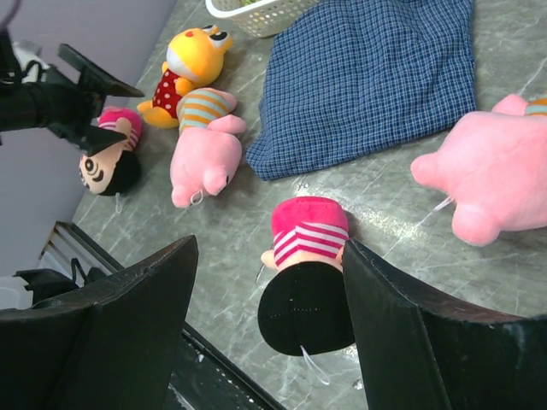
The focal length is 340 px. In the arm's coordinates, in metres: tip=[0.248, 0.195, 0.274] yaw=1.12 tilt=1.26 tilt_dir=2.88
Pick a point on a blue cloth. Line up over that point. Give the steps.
Blue cloth: pixel (369, 76)
Going straight down, the gripper lands at: (402, 288)
Offset right in the picture ~ -0.001 m
Offset up in the picture ~ 0.253 m
Picture right, in the arm's axes = (cos(yaw), sin(yaw)) = (cos(1.12), sin(1.12)) = (0.436, 0.900)
Picture up, in the arm's axes = (-sin(yaw), cos(yaw)) = (-0.900, 0.436)
Move = offset right * picture right + offset up * picture up = -0.001 * (0.436, 0.900) + 0.253 * (-0.900, 0.436) = (-0.228, 0.109) m
Target = tip + move = (0.248, 0.195) + (-0.228, 0.109) = (0.020, 0.304) m
Length of the move = sqrt((-0.228)**2 + 0.109**2) = 0.253 m
Already lined up (within 0.02 m)? 0.253 >= 0.02, so no
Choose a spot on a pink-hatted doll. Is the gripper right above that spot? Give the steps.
Pink-hatted doll: pixel (304, 319)
Going straight down, the gripper lands at: (402, 288)
Offset right in the picture ~ -0.072 m
Offset up in the picture ~ -0.032 m
Picture right, in the arm's axes = (cos(yaw), sin(yaw)) = (cos(1.12), sin(1.12)) = (0.436, 0.900)
Picture up, in the arm's axes = (-sin(yaw), cos(yaw)) = (-0.900, 0.436)
Move = offset right * picture right + offset up * picture up = -0.072 * (0.436, 0.900) + (-0.032) * (-0.900, 0.436) = (-0.003, -0.079) m
Target = tip + move = (0.248, 0.195) + (-0.003, -0.079) = (0.245, 0.116) m
Length of the move = sqrt((-0.003)**2 + (-0.079)**2) = 0.079 m
Lined up (within 0.02 m)? 0.079 >= 0.02, so no
